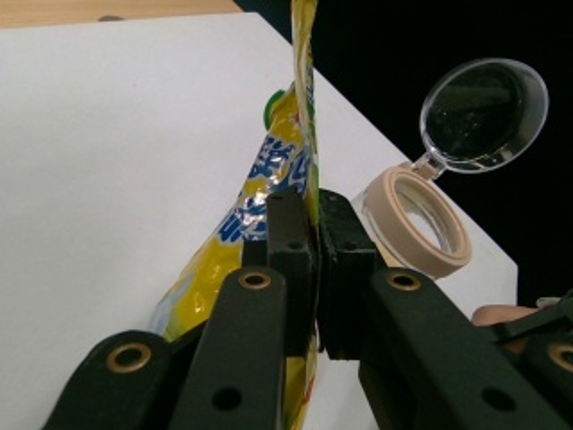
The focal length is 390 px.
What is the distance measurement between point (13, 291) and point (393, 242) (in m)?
0.21

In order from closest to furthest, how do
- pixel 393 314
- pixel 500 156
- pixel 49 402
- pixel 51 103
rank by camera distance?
pixel 393 314
pixel 49 402
pixel 51 103
pixel 500 156

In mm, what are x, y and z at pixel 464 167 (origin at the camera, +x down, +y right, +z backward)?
(-35, 130, -292)

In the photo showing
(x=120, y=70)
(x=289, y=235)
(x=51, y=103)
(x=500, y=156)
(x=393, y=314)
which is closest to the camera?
(x=393, y=314)

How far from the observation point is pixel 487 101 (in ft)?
0.91

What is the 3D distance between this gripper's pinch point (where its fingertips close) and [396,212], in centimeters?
14.0

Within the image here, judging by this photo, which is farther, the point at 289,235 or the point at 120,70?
the point at 120,70

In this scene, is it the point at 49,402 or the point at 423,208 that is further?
the point at 423,208

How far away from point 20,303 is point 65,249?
0.119 ft

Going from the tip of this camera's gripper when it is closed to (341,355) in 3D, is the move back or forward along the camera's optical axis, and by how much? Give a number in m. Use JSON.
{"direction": "back", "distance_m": 0.027}

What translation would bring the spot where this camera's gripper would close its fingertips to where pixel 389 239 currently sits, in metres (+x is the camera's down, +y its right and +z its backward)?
(0.008, 0.059, -0.129)

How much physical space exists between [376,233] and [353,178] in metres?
0.19

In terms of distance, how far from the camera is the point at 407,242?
0.24 metres

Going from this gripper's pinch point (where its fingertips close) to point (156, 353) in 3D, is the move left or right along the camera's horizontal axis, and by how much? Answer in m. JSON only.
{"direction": "left", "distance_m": 0.023}

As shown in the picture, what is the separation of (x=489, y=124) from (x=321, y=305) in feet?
0.84

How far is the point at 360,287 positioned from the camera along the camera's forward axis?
0.08 meters

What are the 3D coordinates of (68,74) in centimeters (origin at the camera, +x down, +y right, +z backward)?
(-10.5, -16.3, -27.8)

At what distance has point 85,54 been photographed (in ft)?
0.98

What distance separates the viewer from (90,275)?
0.20m

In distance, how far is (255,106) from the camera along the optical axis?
0.40 meters

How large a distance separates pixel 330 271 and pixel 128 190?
0.21 meters

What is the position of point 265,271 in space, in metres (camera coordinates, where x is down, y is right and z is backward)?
(0.011, -0.004, -0.076)

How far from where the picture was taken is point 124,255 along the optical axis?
0.22 metres

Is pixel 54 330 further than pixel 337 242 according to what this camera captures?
Yes

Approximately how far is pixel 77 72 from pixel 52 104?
45mm

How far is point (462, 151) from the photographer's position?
292 mm

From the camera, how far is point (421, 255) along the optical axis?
23.7 cm
